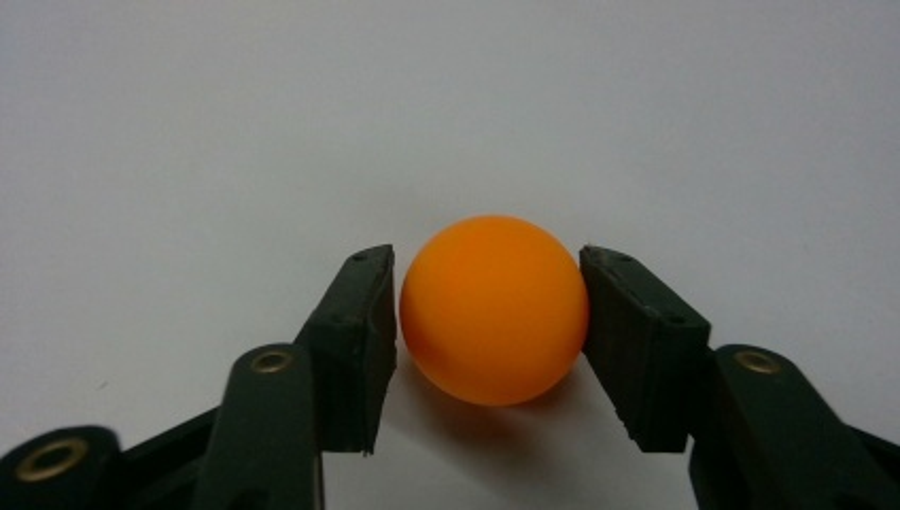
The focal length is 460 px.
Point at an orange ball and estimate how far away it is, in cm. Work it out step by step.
Position in the image: (495, 292)
Edges: (493, 217), (493, 404)
Size in the image = 404 - 217 = 187 px
Actual size ≈ 3.5 cm
Distance from the camera = focal length · actual size / size in the image = 460 · 3.5 / 187 = 8.6 cm
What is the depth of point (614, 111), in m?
0.155
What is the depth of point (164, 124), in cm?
15.1
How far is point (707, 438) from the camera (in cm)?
6.6
